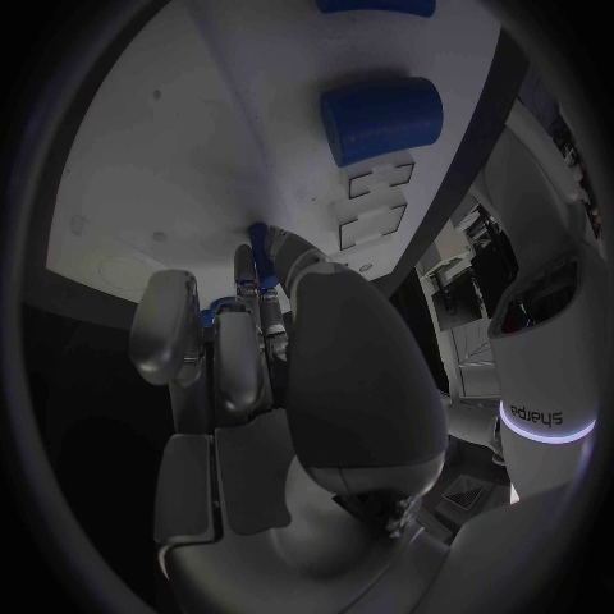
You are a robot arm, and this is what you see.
How far away does the surface at [252, 210] sit from the point where this was shot? (in centimeters) Answer: roughly 10.8 centimeters
Depth estimate for the surface at [210, 243], please. (in centimeters) Answer: roughly 12.0 centimeters
What's the range from the camera to the surface at [374, 201]? (in centimeters) Answer: roughly 12.7 centimeters
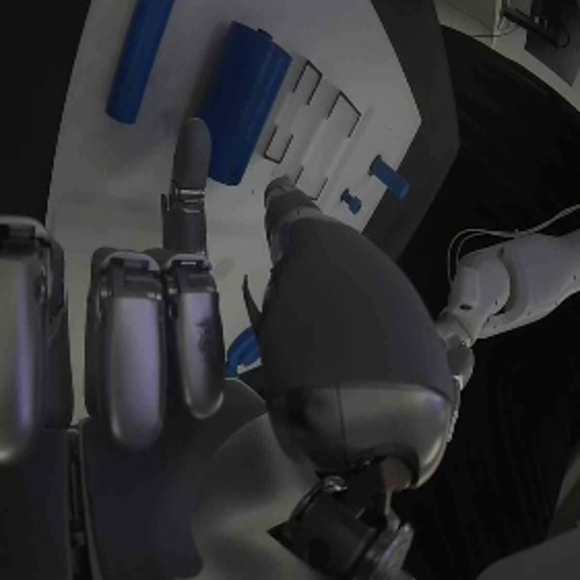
How far away does the surface at [415, 93] sit from the point where this was shot? (in centimeters) Answer: roughly 30.2 centimeters
Depth estimate for the surface at [87, 226], please. (in centimeters) Answer: roughly 11.4 centimeters
What's the range from the camera to the surface at [207, 44]? (in centimeters) Answer: roughly 10.8 centimeters
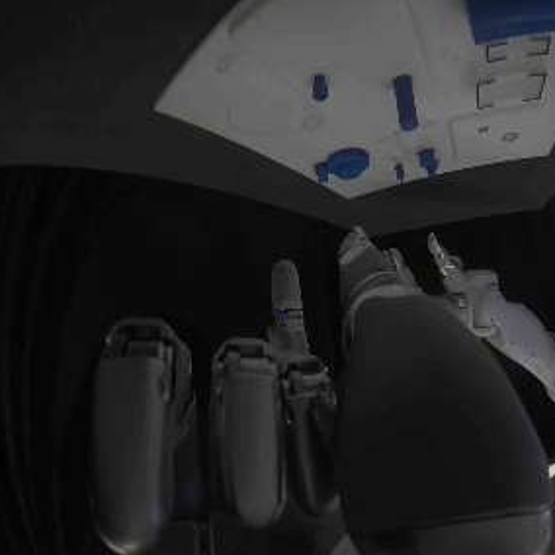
How far away does the surface at [331, 118] sit from the point where this was shot? (in centimeters) Answer: roughly 26.6 centimeters
Depth estimate for the surface at [299, 85], please. (in centimeters) Answer: roughly 20.6 centimeters
What's the range from the camera to the surface at [208, 65]? (in centimeters) Answer: roughly 19.5 centimeters
